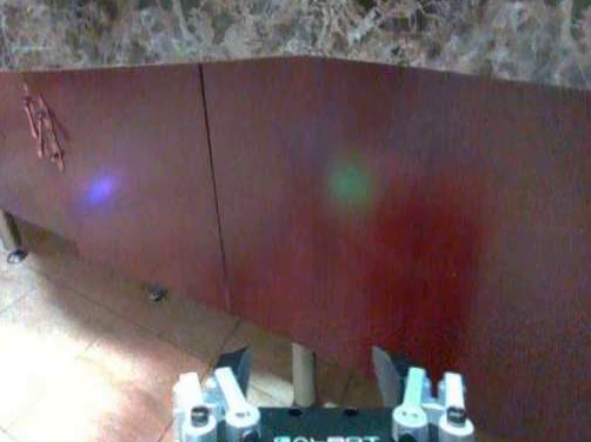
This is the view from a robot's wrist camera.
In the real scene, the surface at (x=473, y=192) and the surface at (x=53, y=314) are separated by 108cm, point to point.
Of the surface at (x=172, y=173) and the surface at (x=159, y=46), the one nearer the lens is the surface at (x=159, y=46).
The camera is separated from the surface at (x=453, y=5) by 34cm.
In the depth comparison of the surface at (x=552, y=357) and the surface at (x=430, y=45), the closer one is the surface at (x=430, y=45).
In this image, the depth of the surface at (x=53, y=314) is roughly 104cm.
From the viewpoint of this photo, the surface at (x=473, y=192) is 43cm away.
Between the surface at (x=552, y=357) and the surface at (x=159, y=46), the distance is 53cm.
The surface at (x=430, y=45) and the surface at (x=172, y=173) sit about 44cm from each other.
